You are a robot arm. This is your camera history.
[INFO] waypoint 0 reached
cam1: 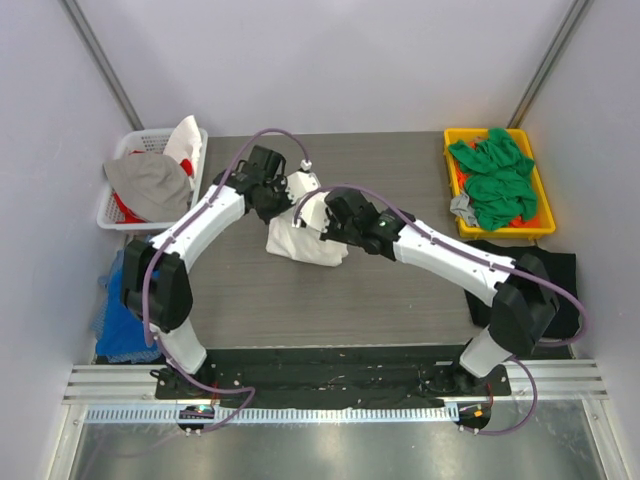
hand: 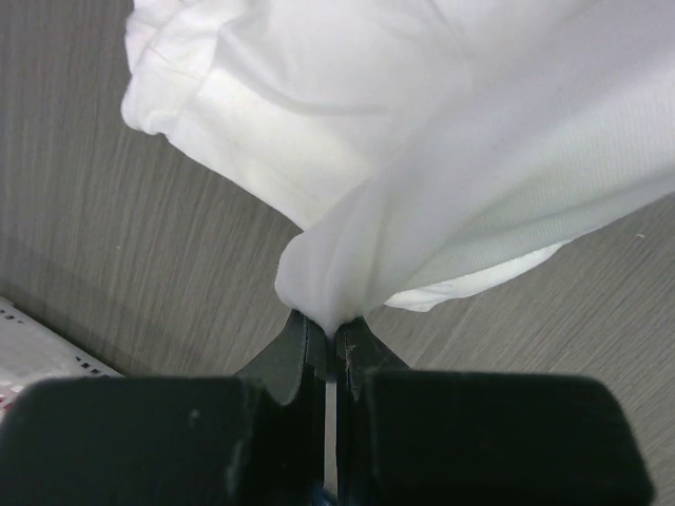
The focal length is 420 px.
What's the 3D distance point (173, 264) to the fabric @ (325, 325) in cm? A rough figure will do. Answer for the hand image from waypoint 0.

Approximately 24cm

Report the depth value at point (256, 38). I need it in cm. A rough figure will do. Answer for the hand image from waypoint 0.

Approximately 21cm

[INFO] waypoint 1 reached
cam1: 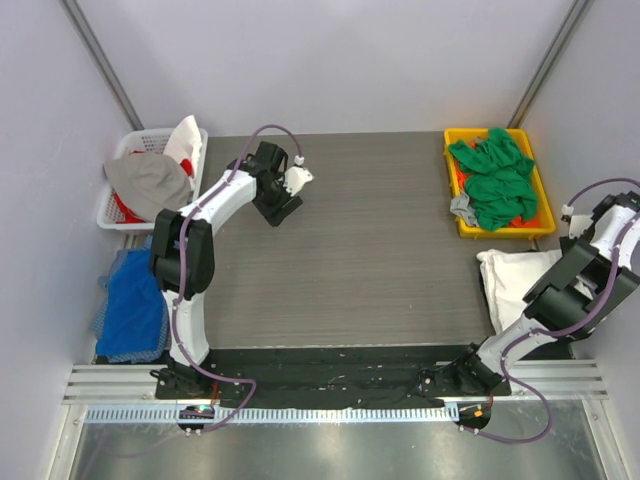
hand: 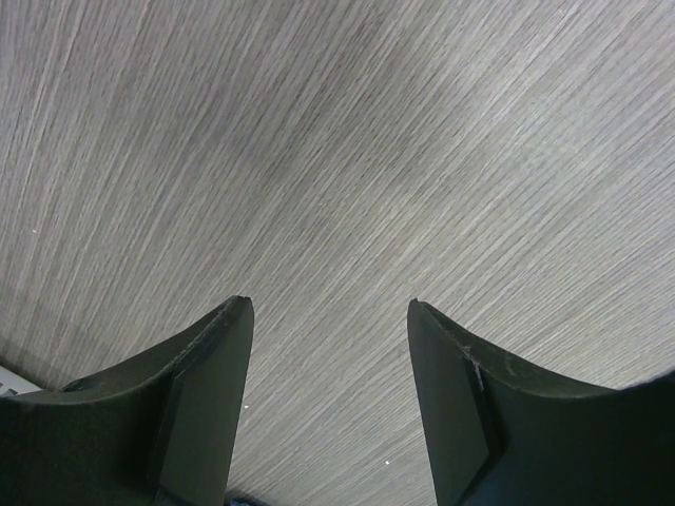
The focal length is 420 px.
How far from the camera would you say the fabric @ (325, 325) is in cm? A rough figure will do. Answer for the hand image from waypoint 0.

Approximately 11cm

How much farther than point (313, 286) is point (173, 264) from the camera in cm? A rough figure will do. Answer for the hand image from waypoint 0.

Approximately 19cm

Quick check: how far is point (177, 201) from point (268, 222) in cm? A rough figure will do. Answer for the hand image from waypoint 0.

Approximately 7cm

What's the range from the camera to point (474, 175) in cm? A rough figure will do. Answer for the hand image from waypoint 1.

Approximately 18cm

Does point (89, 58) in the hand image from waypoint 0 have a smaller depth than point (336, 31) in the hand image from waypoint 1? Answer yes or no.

No

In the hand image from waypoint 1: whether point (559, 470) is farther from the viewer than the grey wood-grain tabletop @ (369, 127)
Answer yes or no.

No

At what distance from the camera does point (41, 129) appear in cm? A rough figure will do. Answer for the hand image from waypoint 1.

Approximately 20cm

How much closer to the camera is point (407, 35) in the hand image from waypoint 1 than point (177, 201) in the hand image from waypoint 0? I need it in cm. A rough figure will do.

14cm

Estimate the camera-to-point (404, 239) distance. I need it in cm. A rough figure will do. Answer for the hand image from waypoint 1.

Approximately 20cm

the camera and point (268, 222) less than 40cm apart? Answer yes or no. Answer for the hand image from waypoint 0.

Yes

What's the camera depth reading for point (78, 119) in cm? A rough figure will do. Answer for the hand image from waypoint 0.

Approximately 30cm

